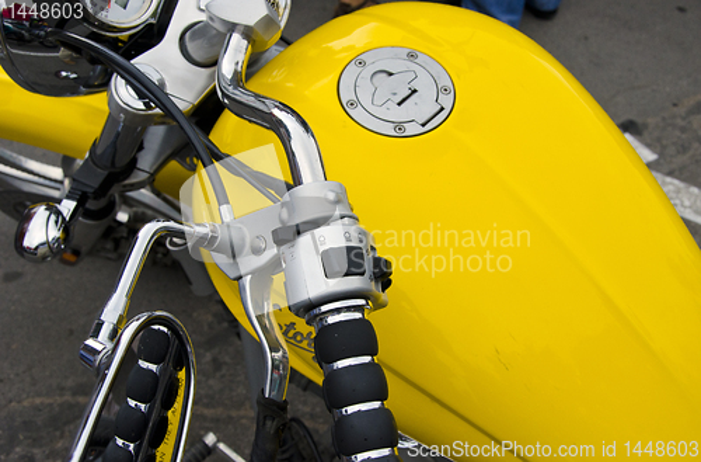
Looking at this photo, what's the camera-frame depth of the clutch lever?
56.5 centimetres
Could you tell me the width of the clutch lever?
1.9 centimetres
